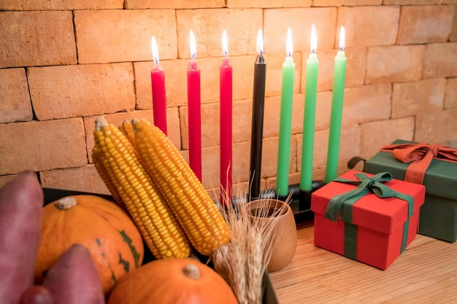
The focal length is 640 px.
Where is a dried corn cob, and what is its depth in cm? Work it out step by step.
Pixel: (140, 193)
Endpoints: (96, 120), (177, 256)
Size in pixels = √((177 - 96)² + (256 - 120)²) = 158 px
Real size ≈ 20.1 cm
Depth = focal length × real size / size in pixels = 640 × 20.1 / 158 = 81.4 cm
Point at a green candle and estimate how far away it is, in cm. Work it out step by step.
Pixel: (285, 121)
Endpoints: (282, 195), (289, 28)
Size in pixels = √((289 - 282)² + (195 - 28)²) = 167 px
Real size ≈ 27.2 cm
Depth = focal length × real size / size in pixels = 640 × 27.2 / 167 = 104.2 cm
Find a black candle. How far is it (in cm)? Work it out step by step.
Pixel: (258, 122)
Endpoints: (252, 200), (260, 29)
Size in pixels = √((260 - 252)² + (200 - 29)²) = 171 px
Real size ≈ 26.7 cm
Depth = focal length × real size / size in pixels = 640 × 26.7 / 171 = 99.9 cm
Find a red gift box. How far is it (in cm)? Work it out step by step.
Pixel: (368, 218)
Endpoints: (314, 222), (417, 213)
Size in pixels = √((417 - 314)² + (222 - 213)²) = 103 px
Real size ≈ 15.9 cm
Depth = focal length × real size / size in pixels = 640 × 15.9 / 103 = 98.8 cm
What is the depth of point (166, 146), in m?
0.820
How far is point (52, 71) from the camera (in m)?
1.002
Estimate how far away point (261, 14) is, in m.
1.131
